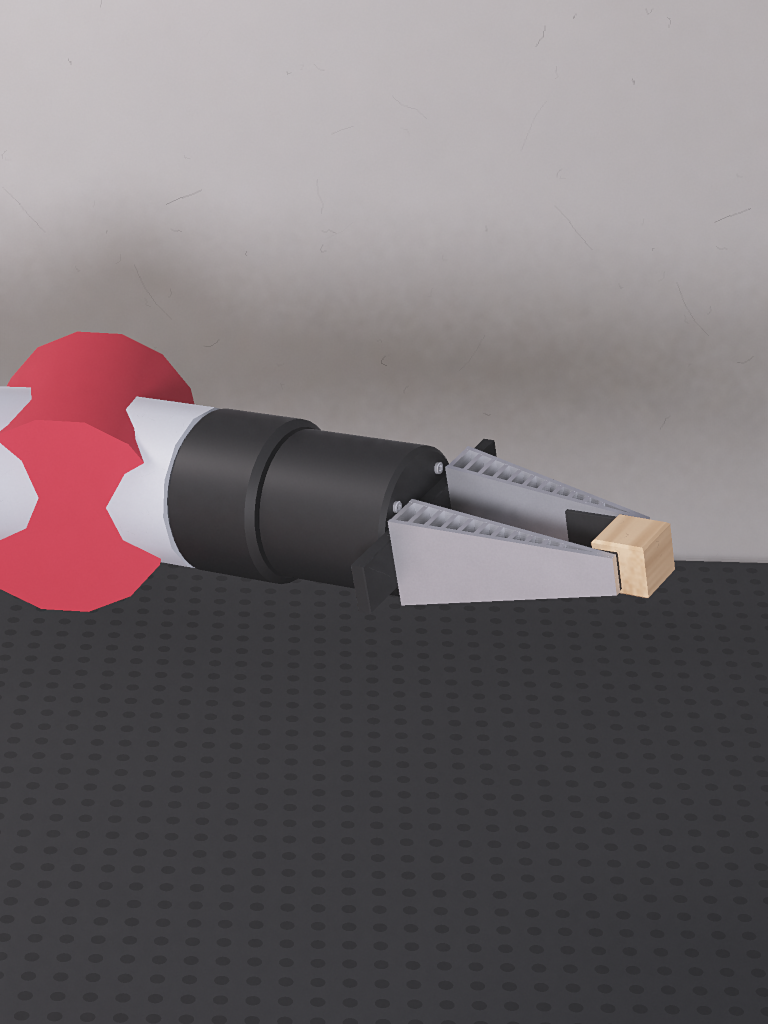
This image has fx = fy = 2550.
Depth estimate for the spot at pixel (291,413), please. Close to 1.58 m.
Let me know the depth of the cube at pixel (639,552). 0.98 m from the camera.
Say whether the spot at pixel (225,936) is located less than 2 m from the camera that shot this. Yes.
